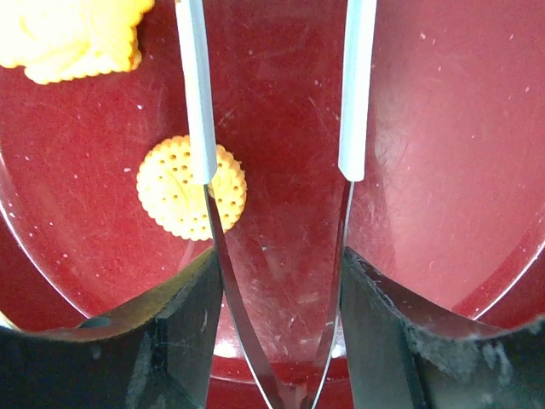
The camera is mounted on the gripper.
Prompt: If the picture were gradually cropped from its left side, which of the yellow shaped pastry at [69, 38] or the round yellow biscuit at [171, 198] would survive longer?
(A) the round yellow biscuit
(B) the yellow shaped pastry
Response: A

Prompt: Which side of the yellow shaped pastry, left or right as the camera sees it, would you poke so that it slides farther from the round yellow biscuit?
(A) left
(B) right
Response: B

